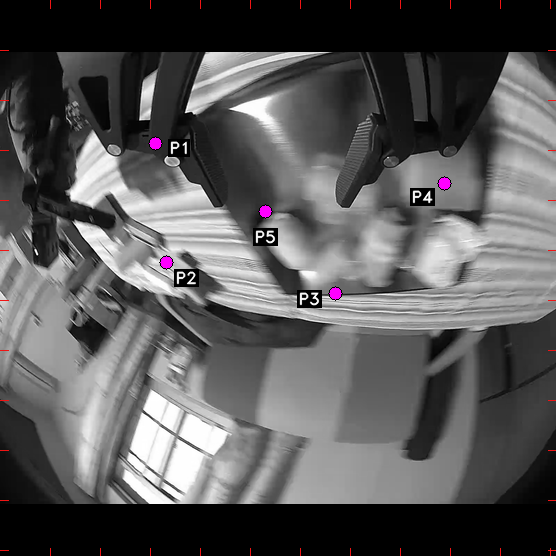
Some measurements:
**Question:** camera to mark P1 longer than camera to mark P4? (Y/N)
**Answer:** N

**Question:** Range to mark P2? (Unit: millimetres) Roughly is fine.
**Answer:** About 490 millimeters from the camera.

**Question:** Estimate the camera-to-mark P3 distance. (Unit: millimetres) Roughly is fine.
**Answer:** 297 millimeters.

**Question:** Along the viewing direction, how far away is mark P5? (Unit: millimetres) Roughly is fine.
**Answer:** That's 280 millimeters.

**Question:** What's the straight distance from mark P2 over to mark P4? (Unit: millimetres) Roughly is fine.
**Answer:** Estimated: 576 millimeters.

